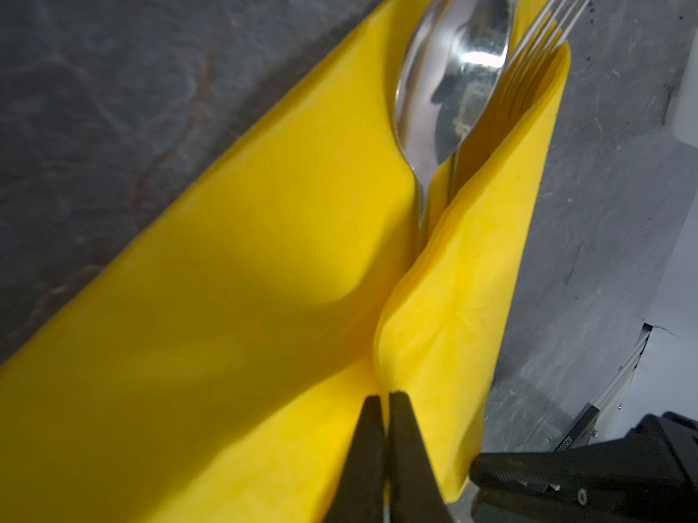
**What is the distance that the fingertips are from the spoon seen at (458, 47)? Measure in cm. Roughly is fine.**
About 10 cm

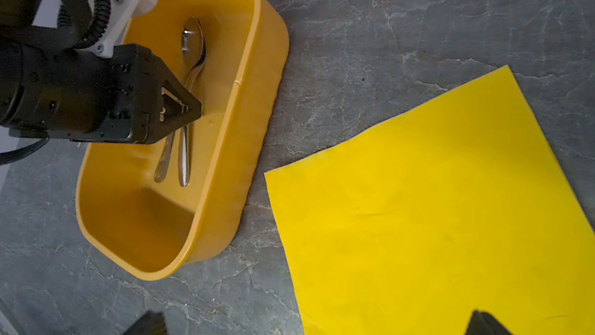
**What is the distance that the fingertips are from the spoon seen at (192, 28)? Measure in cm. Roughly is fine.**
About 35 cm

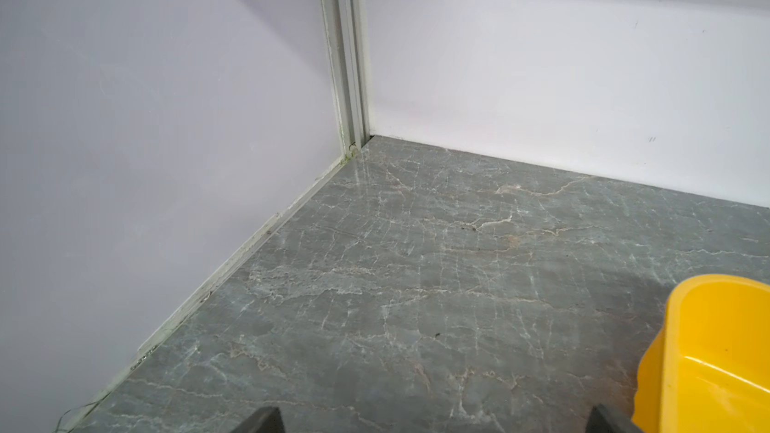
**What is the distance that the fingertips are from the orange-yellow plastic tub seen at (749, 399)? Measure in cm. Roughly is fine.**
About 23 cm

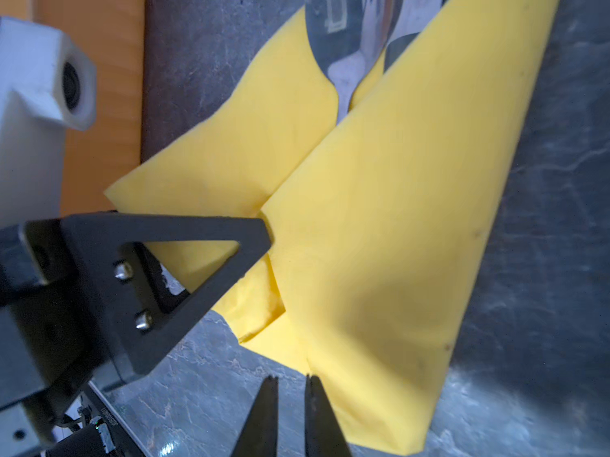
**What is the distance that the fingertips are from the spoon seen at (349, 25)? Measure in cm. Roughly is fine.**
About 13 cm

